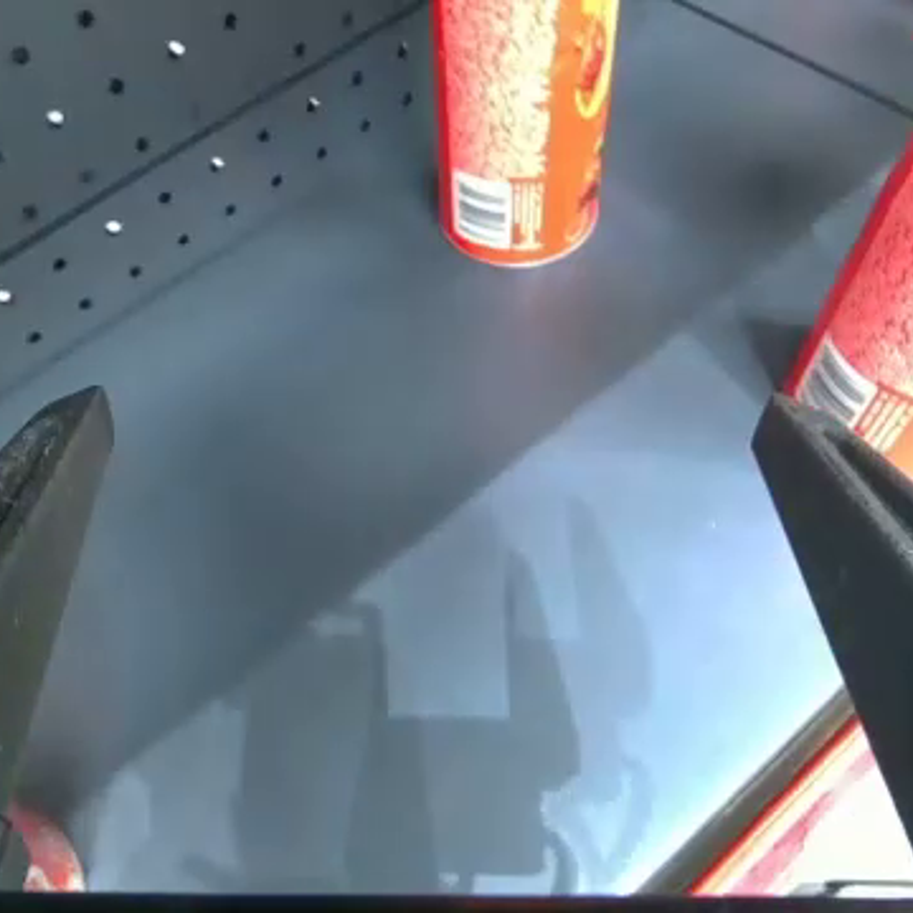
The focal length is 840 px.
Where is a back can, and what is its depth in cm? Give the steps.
Location: (516, 128)
Edges: (440, 133), (604, 133)
Apparent size = 604 − 440 = 164 px
Real size ≈ 5.7 cm
Depth = focal length × real size ÷ apparent size = 840 × 5.7 ÷ 164 = 29.2 cm
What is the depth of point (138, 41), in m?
0.29
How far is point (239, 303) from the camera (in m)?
0.35
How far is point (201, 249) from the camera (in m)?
0.36
